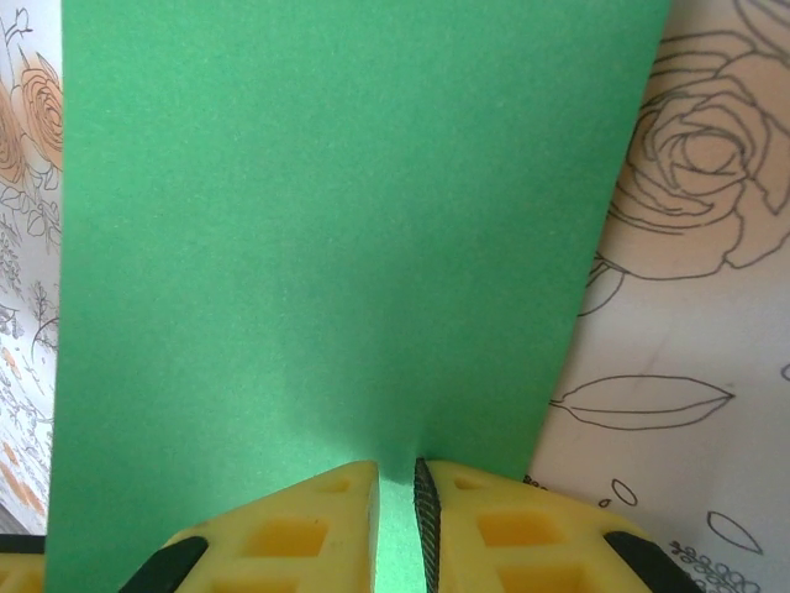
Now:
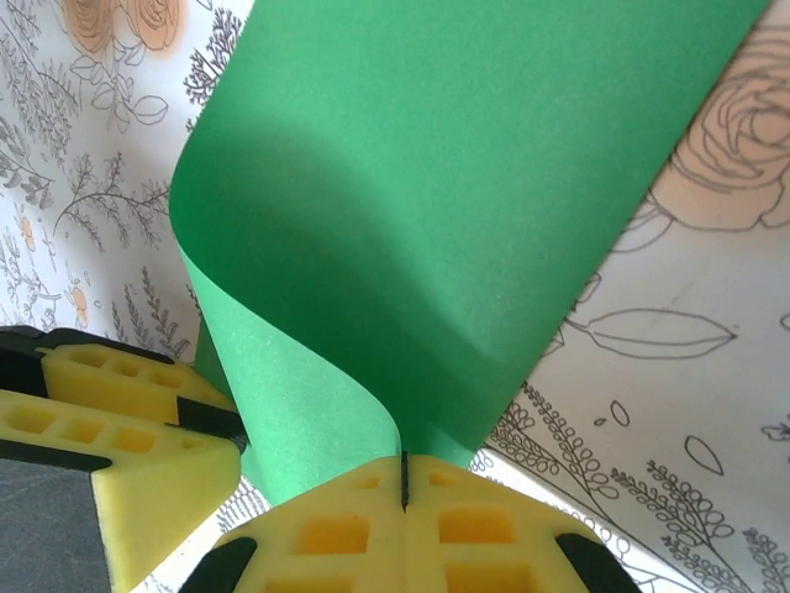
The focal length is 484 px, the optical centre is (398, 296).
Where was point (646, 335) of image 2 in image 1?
[629, 404]
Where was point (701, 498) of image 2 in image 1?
[744, 580]
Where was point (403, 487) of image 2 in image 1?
on the gripper
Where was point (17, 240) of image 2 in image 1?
[4, 370]
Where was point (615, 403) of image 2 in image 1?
[615, 481]
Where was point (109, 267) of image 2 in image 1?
hidden
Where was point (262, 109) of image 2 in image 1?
[168, 222]
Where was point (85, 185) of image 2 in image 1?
[45, 311]
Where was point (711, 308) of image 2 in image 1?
[696, 366]
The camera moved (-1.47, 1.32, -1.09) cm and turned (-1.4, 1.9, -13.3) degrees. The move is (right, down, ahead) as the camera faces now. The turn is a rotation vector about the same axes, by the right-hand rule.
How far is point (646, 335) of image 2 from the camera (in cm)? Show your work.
In image 1: (629, 404)
Lens distortion: small
Without the rotation = (629, 404) rotated by (1.4, -1.9, 13.3) degrees = (579, 438)
Shift in y = 438 - 335 = 103 px
Pixels from centre = 438 - 296 = 142 px
Depth = (focal length · move down - pixels from centre · move ahead) / shift = (484 · 1.32 - 142 · (-1.09)) / 103 = (638.88 - (-154.78)) / 103 = 793.66 / 103 = 7.7 cm
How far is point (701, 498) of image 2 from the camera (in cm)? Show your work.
In image 1: (744, 580)
Lens distortion: small
Without the rotation = (744, 580) rotated by (1.4, -1.9, 13.3) degrees = (646, 626)
Shift in y = 626 - 498 = 128 px
Pixels from centre = 626 - 296 = 330 px
Depth = (focal length · move down - pixels from centre · move ahead) / shift = (484 · 1.32 - 330 · (-1.09)) / 128 = (638.88 - (-359.7)) / 128 = 998.58 / 128 = 7.8 cm
